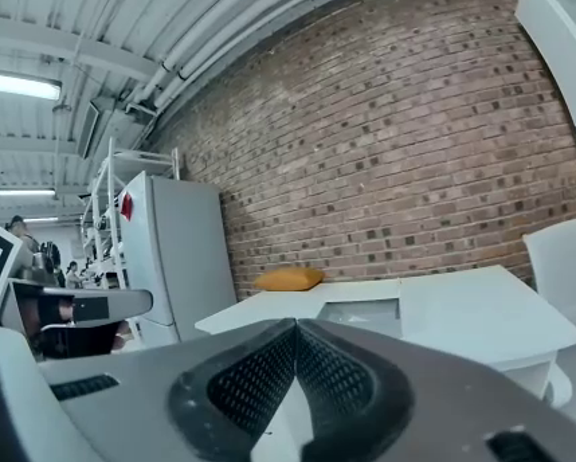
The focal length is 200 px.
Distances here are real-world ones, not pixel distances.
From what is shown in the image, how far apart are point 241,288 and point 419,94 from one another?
1.650 m

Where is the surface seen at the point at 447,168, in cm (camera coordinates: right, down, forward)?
(72.7, -27.9, 75.6)

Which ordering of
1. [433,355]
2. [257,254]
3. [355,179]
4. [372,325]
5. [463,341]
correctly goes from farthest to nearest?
1. [257,254]
2. [355,179]
3. [372,325]
4. [463,341]
5. [433,355]

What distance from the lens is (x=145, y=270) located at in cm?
103.9

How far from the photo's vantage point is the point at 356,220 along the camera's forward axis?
1.008 m

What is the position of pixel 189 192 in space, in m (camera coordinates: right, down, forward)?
(-0.636, -0.245, 1.234)

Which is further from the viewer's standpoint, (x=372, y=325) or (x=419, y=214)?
(x=419, y=214)

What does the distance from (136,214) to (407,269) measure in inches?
59.29

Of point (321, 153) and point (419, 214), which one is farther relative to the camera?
point (321, 153)

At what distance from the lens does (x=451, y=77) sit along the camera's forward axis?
0.669 m

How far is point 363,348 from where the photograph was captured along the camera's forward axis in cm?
7.6

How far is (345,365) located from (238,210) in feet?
4.716

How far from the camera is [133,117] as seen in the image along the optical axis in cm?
178.2

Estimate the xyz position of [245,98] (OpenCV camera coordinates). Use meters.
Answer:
(-0.328, -0.991, 1.343)

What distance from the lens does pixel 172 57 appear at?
116.7cm

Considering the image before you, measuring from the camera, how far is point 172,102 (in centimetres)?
193.6

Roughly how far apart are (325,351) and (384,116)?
3.667ft

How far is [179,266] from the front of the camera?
1097 millimetres

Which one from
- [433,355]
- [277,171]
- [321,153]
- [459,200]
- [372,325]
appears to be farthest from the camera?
[277,171]

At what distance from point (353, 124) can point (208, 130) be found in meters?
1.236

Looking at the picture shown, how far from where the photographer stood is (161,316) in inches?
39.18

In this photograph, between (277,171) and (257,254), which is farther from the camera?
(257,254)

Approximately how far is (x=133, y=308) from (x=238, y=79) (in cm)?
178.3
